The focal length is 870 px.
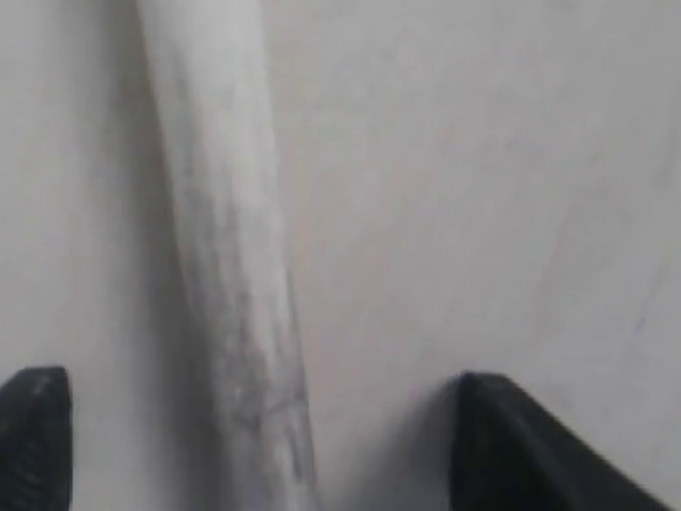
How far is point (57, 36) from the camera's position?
0.105 metres

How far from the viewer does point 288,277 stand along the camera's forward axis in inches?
4.52

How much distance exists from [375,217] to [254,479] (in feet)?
0.126

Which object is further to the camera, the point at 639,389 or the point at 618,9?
the point at 639,389

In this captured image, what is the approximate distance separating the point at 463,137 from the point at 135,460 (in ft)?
0.218

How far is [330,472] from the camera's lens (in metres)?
0.132

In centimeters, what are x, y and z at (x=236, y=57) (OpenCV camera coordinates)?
(-1.3, -2.4, 10.4)

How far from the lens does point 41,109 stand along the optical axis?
0.354 ft

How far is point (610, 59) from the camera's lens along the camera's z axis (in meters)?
0.111

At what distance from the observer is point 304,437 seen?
120 millimetres

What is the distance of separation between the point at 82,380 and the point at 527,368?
63 millimetres

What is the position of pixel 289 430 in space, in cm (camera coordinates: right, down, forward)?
(-0.7, 2.3, 11.8)

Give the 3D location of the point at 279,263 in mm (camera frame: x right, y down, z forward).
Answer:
(-8, 1, 112)

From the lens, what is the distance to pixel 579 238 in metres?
0.120

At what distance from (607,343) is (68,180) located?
0.077m

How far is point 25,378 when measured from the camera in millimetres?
108

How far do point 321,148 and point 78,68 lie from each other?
0.033m

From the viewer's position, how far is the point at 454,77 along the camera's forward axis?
0.111m

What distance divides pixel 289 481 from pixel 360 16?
62mm

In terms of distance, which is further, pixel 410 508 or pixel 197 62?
pixel 410 508
